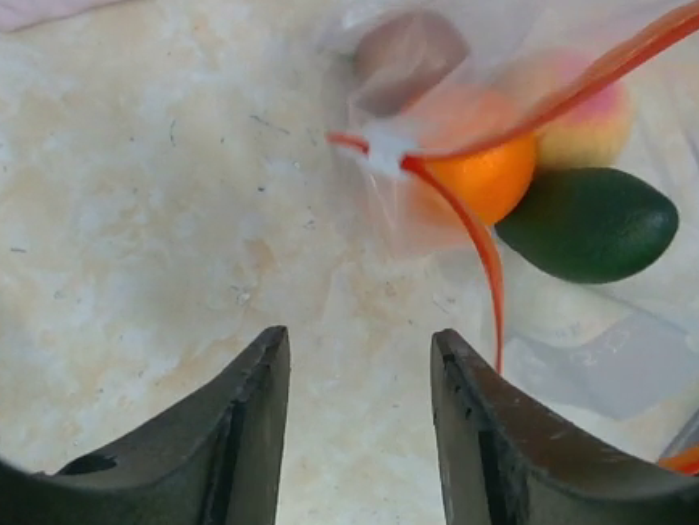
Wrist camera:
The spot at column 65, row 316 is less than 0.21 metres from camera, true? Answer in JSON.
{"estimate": false}

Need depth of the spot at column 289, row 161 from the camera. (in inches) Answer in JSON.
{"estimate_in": 14.6}

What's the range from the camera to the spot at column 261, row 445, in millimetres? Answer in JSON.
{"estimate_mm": 108}

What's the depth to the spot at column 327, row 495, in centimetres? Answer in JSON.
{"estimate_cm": 35.8}

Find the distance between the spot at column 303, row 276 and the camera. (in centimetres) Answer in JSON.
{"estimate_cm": 36.7}

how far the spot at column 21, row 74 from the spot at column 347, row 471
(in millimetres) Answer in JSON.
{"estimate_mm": 283}

